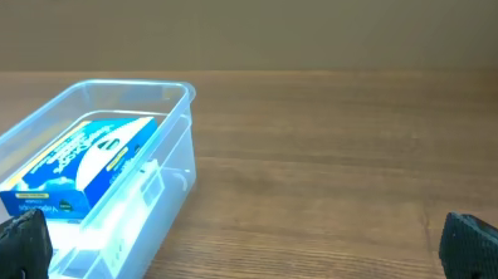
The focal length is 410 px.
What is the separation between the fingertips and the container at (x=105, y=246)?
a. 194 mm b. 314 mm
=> a.
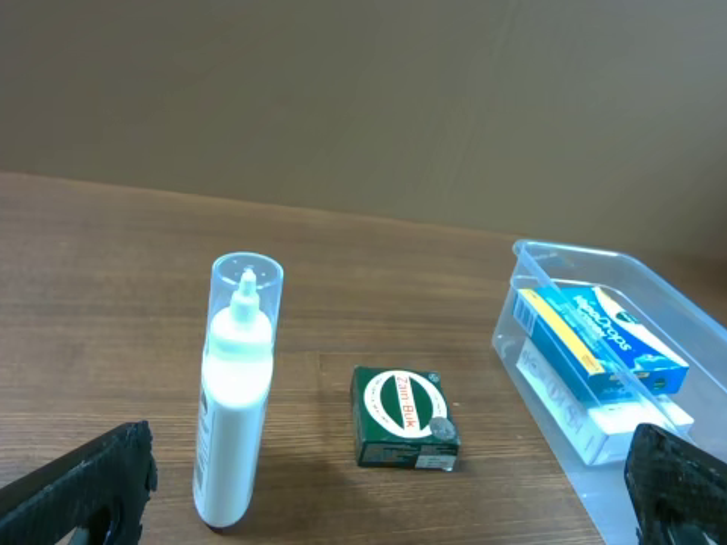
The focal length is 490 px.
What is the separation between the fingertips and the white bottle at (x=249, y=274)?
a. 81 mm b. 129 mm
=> b.
